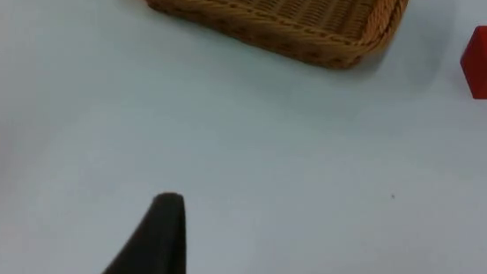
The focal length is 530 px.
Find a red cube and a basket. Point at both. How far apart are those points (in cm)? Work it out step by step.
Red cube: at (474, 60), depth ≈ 49.7 cm
Basket: at (325, 8), depth ≈ 56.3 cm
Difference across the image ≈ 13.4 cm
Depth difference = 56.3 - 49.7 = 6.6 cm
Distance = √(difference across the image² + depth difference²) = √(13.4² + 6.6²) = 14.9 cm
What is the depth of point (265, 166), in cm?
44.9
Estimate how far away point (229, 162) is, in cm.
45.2
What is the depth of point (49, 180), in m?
0.44
